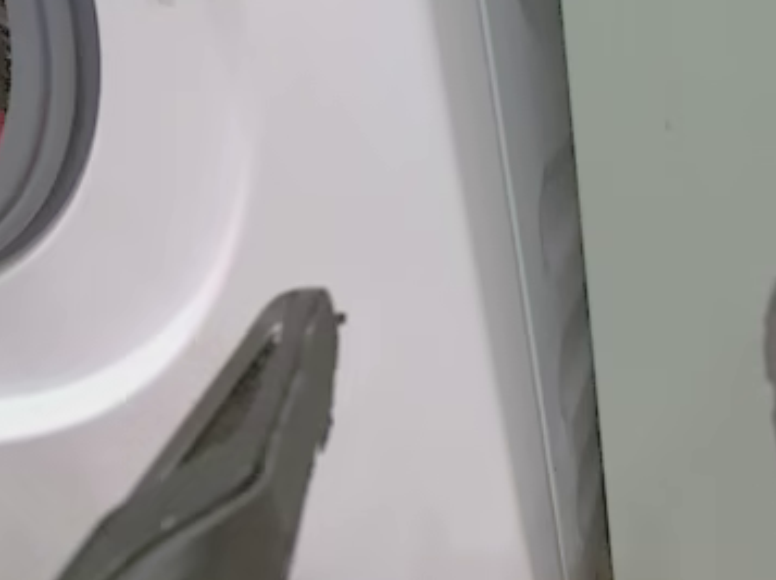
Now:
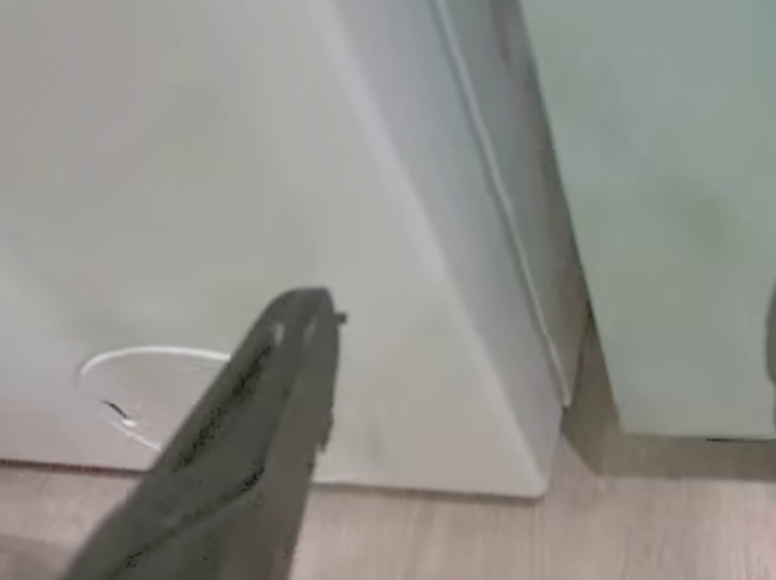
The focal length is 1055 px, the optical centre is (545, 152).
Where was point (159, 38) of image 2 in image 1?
[401, 392]
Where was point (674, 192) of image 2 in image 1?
[670, 501]
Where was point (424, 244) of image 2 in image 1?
[516, 523]
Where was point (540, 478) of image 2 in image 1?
out of view
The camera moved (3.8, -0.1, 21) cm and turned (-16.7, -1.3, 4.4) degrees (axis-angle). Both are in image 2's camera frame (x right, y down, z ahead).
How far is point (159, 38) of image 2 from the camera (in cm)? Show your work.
Match in image 1: (401, 392)
Lens distortion: small
Corrected for the turn = (401, 392) rotated by (16.7, 1.3, -4.4) degrees = (435, 90)
Shift in x = 435 − 159 = 276 px
Pixels from centre = 435 − 545 = -110 px
Depth = (focal length × move right − pixels from centre × move ahead) ÷ shift = (1055 × 3.8 − (-110) × 21) ÷ 276 = (4009 − (-2310)) ÷ 276 = 6319 ÷ 276 = 22.9 cm
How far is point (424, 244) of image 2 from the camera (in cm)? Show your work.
Match in image 1: (516, 523)
Lens distortion: small
Corrected for the turn = (516, 523) rotated by (16.7, 1.3, -4.4) degrees = (557, 202)
Shift in x = 557 − 424 = 133 px
Pixels from centre = 557 − 545 = 12 px
Depth = (focal length × move right − pixels from centre × move ahead) ÷ shift = (1055 × 3.8 − 12 × 21) ÷ 133 = (4009 − 252) ÷ 133 = 3757 ÷ 133 = 28.2 cm
